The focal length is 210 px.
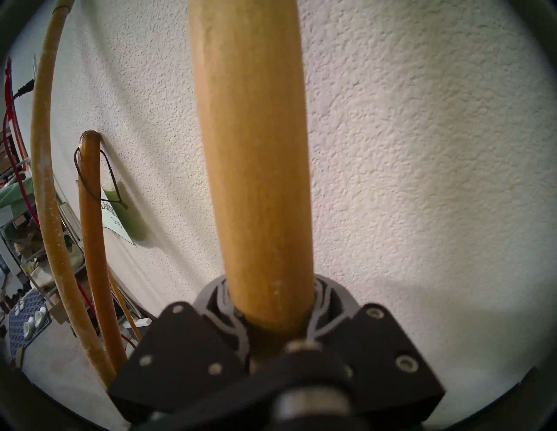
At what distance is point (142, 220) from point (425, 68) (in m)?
0.399

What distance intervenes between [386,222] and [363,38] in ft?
0.369

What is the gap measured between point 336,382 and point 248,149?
6.3cm

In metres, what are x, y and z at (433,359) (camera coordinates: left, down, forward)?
(-0.176, 0.166, 0.192)

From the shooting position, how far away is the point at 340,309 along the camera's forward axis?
0.276 feet

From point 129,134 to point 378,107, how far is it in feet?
0.860

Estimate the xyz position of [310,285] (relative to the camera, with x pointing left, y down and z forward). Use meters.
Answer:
(-0.014, 0.030, 0.083)

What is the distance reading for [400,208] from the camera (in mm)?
133

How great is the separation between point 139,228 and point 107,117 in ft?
0.669

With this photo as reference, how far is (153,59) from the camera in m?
0.158

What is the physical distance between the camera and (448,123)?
9.6 cm

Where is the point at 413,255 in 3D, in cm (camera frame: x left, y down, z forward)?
(-10.0, 3.2, 14.5)

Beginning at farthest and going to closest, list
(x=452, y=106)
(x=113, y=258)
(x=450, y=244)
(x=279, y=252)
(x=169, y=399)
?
(x=113, y=258) > (x=450, y=244) > (x=452, y=106) > (x=279, y=252) > (x=169, y=399)

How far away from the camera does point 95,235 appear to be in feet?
0.873

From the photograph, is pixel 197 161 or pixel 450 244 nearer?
pixel 450 244

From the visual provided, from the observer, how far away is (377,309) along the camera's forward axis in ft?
0.250

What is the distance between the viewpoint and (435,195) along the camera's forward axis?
118mm

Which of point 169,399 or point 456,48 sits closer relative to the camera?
point 169,399

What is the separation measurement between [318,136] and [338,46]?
5.1cm

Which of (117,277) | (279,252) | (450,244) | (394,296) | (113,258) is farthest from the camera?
(117,277)

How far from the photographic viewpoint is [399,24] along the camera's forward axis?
0.082m

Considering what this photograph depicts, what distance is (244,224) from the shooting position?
6.6 centimetres

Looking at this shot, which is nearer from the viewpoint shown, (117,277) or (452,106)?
(452,106)
